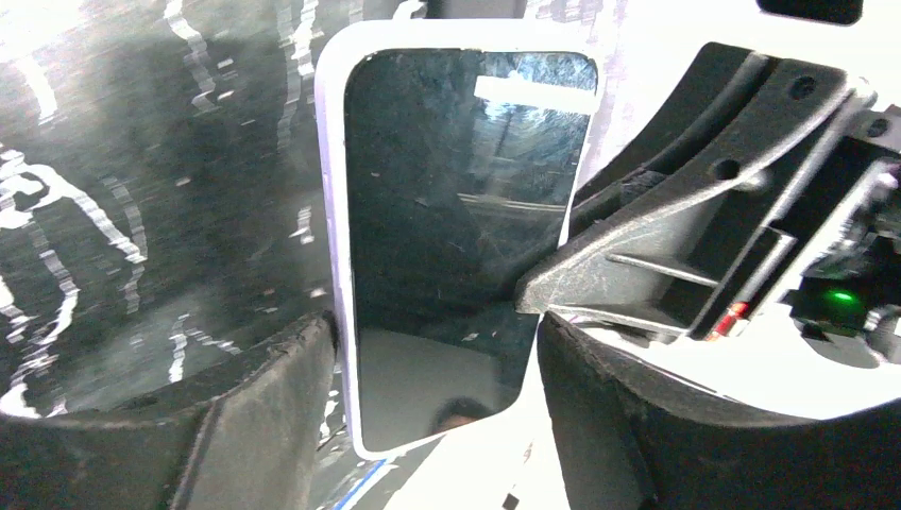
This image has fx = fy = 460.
**Question:** side-to-side offset of the phone case at (332,213) from fingertips
**Answer:** That's 0.026 metres left.

